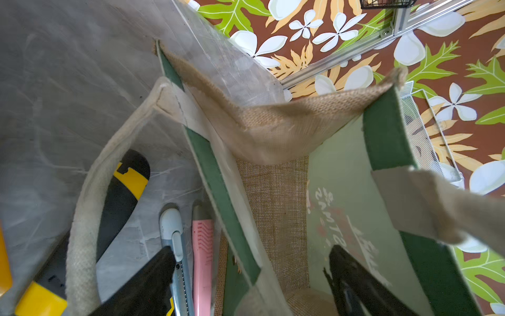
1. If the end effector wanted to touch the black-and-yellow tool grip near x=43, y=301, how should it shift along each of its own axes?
left: 16.1 centimetres / down: 6.7 centimetres / forward: 1.2 centimetres
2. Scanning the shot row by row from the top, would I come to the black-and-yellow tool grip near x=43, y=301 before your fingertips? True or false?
false
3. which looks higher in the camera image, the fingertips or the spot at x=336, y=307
the fingertips
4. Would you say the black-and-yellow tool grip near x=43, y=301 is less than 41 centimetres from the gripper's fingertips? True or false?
true
